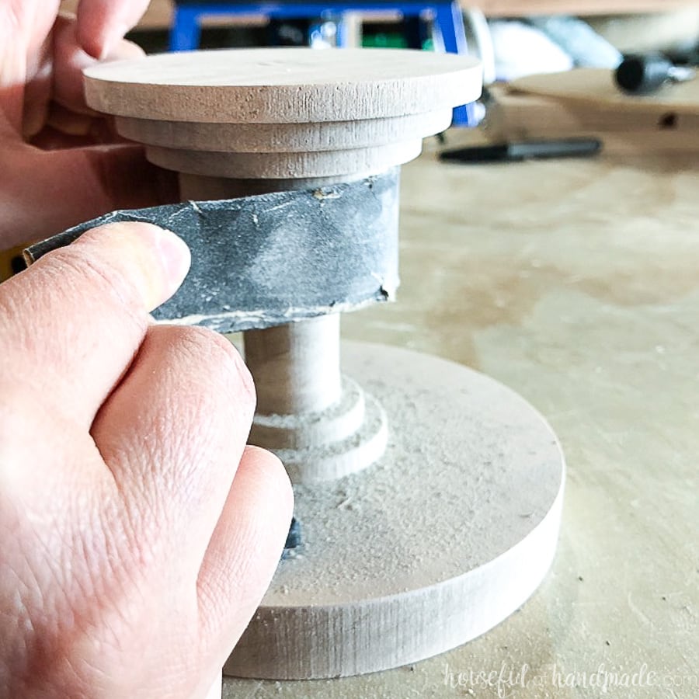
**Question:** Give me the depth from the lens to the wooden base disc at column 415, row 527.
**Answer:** 13.5 inches.

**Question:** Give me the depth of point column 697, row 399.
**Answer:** 17.6 inches.

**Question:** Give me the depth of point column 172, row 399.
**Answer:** 10.2 inches.

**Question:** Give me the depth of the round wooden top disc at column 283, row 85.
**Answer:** 11.7 inches.

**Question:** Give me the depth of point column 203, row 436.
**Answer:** 10.1 inches.

